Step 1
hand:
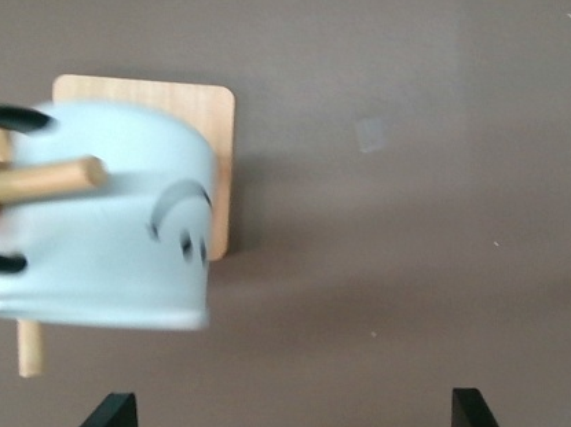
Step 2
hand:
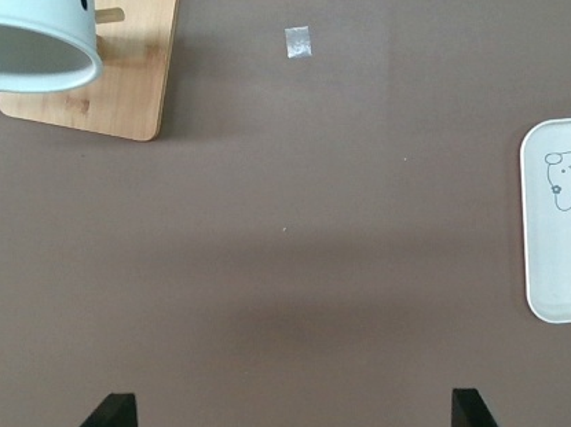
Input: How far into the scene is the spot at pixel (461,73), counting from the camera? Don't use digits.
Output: twenty-one inches
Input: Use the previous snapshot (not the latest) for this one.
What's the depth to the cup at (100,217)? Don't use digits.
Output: eight inches
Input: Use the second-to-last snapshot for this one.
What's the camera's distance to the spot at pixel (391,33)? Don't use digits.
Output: nineteen inches
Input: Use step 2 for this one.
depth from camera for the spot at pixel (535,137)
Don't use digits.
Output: twenty-one inches
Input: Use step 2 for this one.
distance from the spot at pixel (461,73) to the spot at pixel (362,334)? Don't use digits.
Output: twelve inches
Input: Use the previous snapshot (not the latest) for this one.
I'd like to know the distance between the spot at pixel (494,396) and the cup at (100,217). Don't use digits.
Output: eighteen inches
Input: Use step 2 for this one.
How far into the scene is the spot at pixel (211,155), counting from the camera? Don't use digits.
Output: twenty-two inches
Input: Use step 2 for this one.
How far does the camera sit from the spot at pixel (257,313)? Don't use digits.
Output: twenty-three inches
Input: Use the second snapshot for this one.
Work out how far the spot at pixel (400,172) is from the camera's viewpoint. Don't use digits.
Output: twenty-one inches
